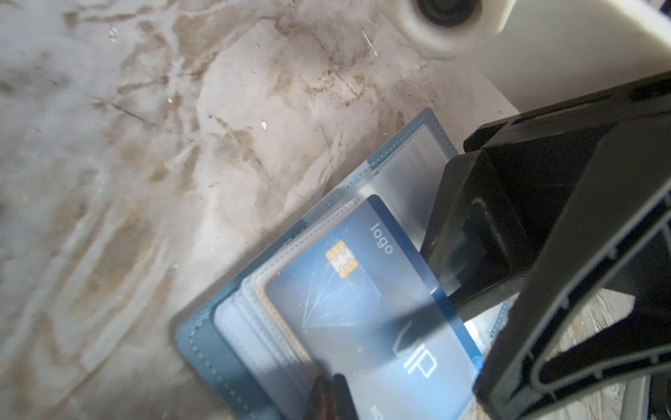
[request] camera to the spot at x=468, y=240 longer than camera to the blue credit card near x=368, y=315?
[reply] Yep.
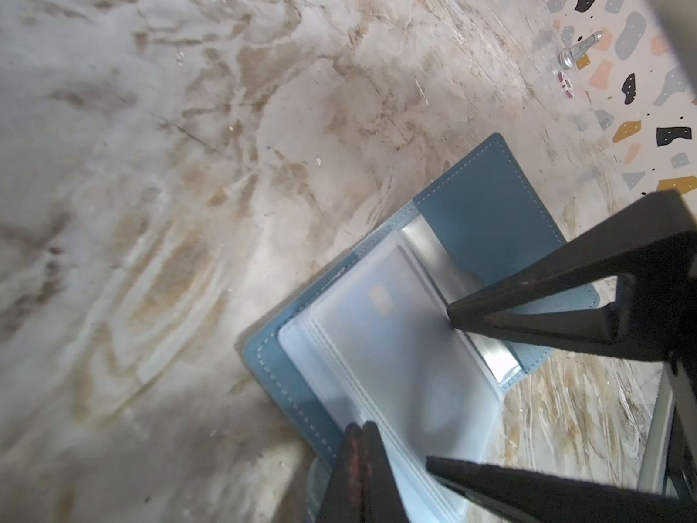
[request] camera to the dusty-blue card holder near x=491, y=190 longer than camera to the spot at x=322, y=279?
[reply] Yep.
